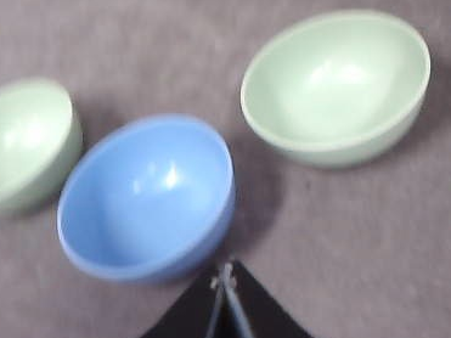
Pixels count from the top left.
Laying a cloth over one half of the frame, left or right, which half leaves the part of the blue bowl @ (146, 207) covered?
a) right
b) left
Answer: b) left
Of the right or left border of the picture, which does the blue bowl @ (146, 207) sit away from?
a) right
b) left
Answer: a) right
